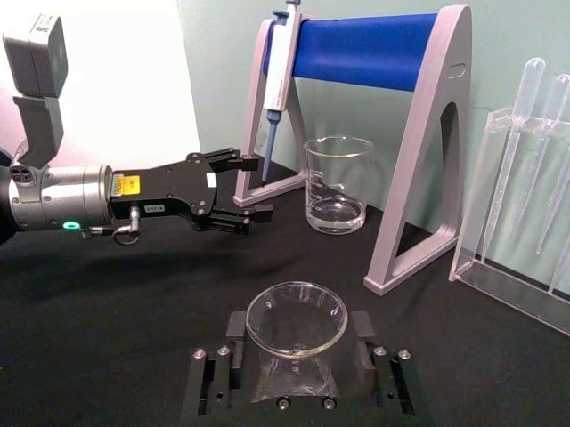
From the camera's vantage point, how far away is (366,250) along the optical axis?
0.456 meters

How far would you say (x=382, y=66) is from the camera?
355 millimetres

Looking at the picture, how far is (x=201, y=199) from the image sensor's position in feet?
1.078

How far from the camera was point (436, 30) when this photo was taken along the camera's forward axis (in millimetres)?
302

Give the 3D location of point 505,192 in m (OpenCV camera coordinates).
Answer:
(0.248, -0.024, 0.387)

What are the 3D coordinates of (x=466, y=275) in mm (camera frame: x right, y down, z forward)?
(206, 70, 392)

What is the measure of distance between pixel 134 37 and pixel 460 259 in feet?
3.042

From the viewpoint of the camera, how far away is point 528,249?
0.388 m

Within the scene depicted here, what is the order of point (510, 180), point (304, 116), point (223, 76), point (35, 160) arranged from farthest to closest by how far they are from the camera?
1. point (223, 76)
2. point (304, 116)
3. point (510, 180)
4. point (35, 160)

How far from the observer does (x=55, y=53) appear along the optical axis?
22.3 centimetres

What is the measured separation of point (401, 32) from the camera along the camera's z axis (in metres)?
0.337

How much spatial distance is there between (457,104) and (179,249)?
0.369 m

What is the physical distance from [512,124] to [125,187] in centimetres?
35.6

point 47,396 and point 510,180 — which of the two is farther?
point 510,180

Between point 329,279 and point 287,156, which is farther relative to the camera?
point 287,156

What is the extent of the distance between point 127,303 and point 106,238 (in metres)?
0.161

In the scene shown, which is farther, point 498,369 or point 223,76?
point 223,76

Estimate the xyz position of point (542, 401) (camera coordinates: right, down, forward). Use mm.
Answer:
(198, 144, 266)

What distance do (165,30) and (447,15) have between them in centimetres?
84.6

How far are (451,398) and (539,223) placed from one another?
0.720 feet

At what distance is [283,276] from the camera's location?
1.352 feet

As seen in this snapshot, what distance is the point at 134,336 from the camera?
1.101 feet

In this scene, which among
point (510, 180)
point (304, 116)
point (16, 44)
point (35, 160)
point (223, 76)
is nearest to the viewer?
point (16, 44)
